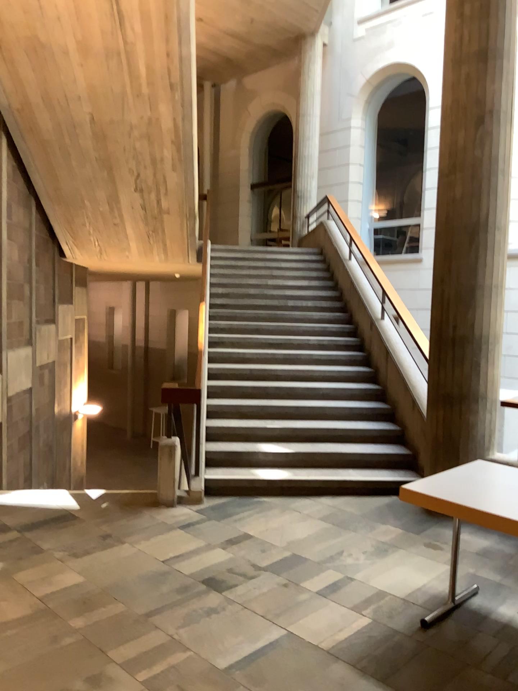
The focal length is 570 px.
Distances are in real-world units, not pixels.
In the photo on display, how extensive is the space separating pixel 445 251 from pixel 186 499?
9.43ft

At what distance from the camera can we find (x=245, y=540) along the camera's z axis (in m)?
3.89

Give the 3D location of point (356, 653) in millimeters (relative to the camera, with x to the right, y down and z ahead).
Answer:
(457, 1466, 2662)

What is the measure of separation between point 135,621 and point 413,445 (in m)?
2.81

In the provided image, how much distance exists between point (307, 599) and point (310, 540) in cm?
81

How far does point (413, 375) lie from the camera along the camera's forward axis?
4.67 meters

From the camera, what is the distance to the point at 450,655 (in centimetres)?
266

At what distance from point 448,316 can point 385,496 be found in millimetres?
1603

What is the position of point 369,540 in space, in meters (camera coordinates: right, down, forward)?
(0.77, 1.39, 3.95)

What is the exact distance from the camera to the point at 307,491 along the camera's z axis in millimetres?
4918

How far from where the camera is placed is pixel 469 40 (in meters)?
4.28

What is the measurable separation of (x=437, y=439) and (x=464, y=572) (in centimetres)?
128

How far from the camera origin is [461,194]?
4.35 m

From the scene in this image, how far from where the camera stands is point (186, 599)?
3078 mm

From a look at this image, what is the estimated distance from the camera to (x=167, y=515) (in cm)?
432

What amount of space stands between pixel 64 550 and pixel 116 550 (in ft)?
1.06

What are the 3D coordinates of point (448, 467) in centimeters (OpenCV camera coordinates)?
(152, 103, 459)

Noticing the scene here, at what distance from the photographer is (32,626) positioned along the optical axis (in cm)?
278

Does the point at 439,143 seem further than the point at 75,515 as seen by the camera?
Yes
